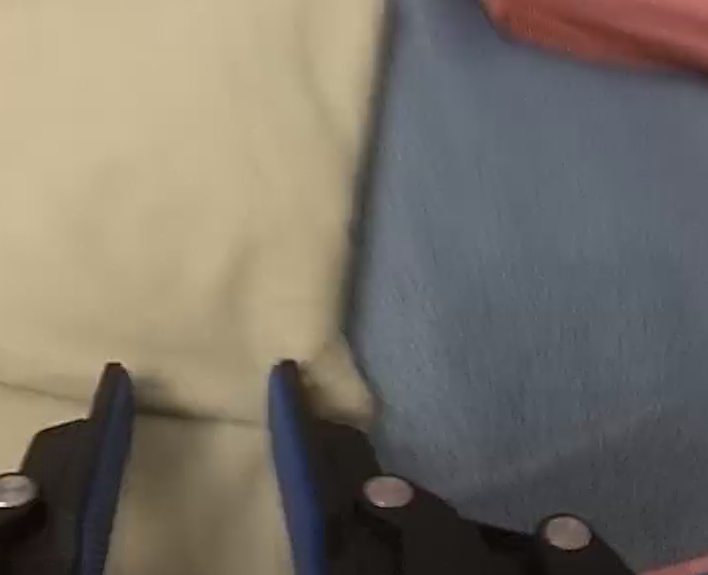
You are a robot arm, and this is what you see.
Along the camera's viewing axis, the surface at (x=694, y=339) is 15 centimeters out.
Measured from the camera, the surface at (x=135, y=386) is 11 centimeters away.
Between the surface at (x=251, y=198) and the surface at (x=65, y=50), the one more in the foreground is the surface at (x=251, y=198).
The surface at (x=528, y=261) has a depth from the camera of 16 centimeters.
